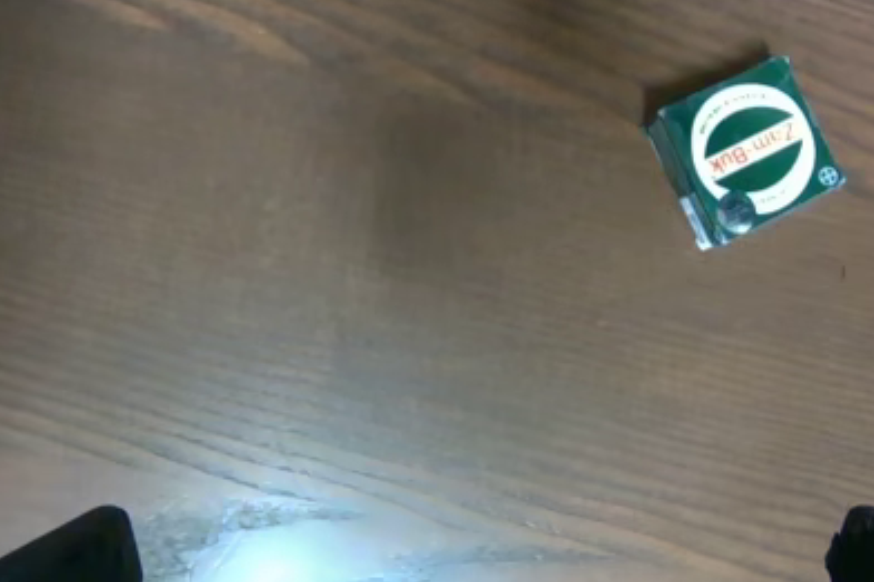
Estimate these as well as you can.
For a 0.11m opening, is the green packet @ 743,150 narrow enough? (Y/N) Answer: Y
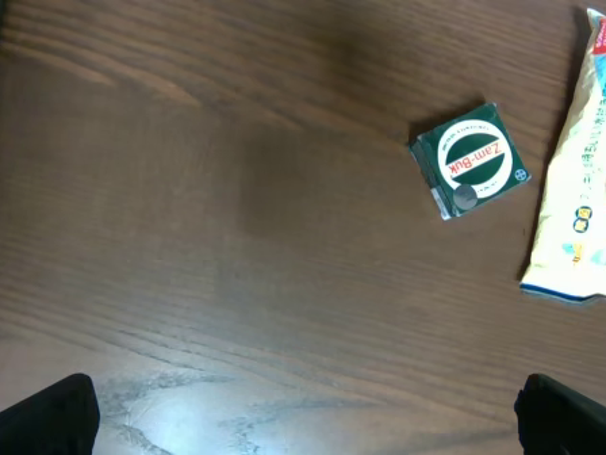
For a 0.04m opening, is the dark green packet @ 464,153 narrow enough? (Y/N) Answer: N
